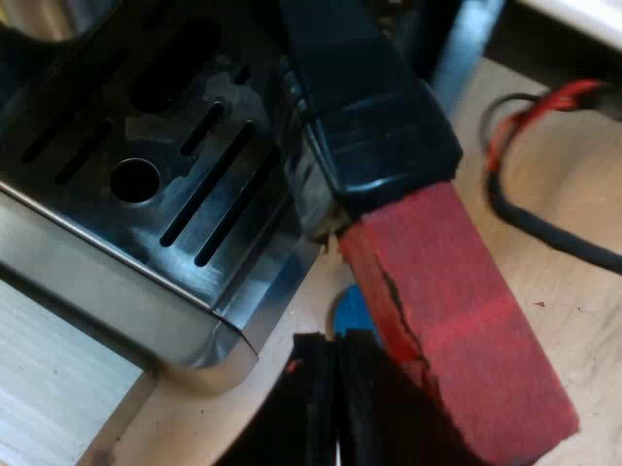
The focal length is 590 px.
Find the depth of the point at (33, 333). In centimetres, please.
21.7

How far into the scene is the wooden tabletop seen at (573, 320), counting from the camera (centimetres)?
31.2

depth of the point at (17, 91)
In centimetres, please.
23.4

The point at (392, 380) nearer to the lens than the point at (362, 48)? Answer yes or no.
yes

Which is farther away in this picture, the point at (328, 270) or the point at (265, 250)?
point at (328, 270)

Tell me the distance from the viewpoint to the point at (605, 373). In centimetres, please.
30.5

